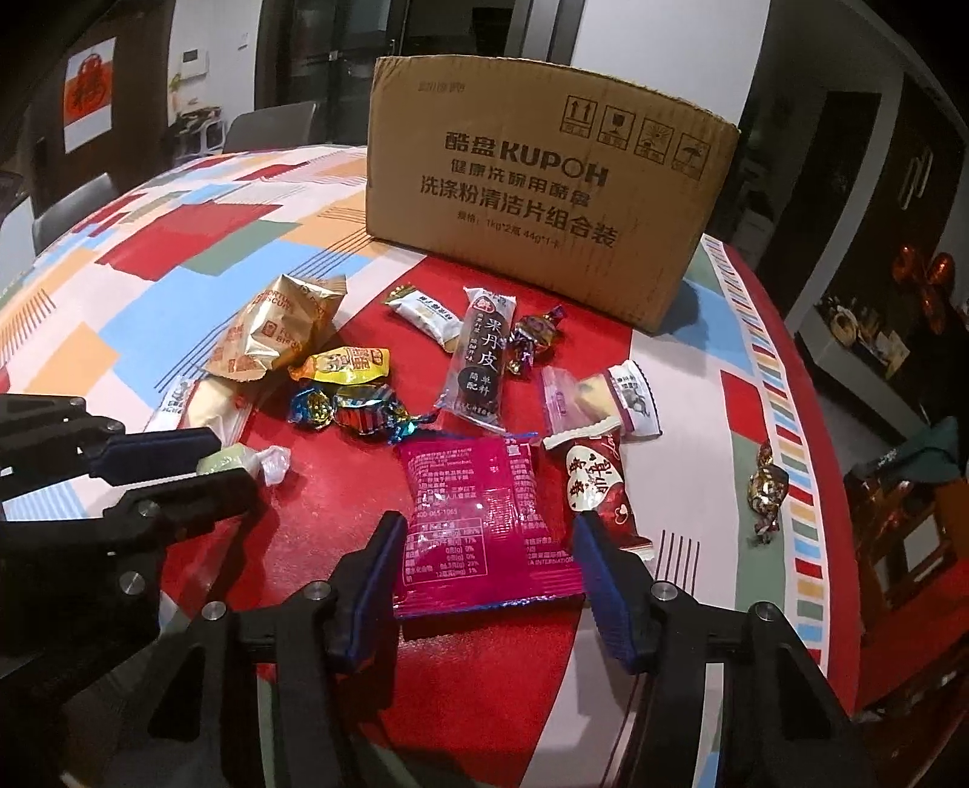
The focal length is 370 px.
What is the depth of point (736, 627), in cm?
6.0
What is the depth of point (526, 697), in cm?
9.4
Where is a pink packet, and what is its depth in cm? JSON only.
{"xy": [479, 548], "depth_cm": 10.6}
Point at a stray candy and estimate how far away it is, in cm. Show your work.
Pixel: (533, 334)
Opposite edges: (516, 322), (548, 349)
Size in pixels = √((548 − 516)² + (349 − 322)²) = 42 px
Actual size ≈ 2.1 cm
Distance from the camera = focal length × actual size ÷ size in pixels = 370 × 2.1 ÷ 42 = 18.5 cm
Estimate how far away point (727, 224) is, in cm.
253.1
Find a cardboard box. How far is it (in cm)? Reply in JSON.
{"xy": [580, 184], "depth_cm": 17.7}
